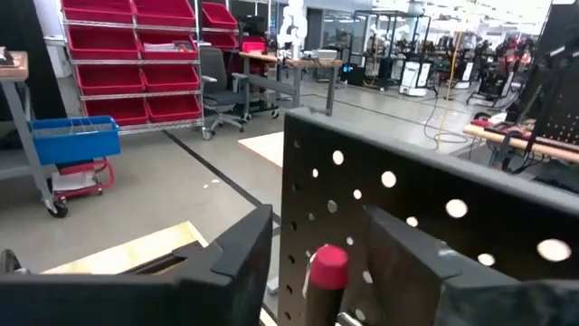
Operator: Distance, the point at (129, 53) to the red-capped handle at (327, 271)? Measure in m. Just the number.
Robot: 3.41
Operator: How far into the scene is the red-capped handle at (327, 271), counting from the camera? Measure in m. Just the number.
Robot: 0.11
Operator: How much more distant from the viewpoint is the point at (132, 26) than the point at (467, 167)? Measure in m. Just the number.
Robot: 2.74
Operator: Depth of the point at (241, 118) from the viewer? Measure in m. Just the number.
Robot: 4.21
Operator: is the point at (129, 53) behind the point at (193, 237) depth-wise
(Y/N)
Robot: Y
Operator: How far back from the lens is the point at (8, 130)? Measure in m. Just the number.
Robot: 2.21
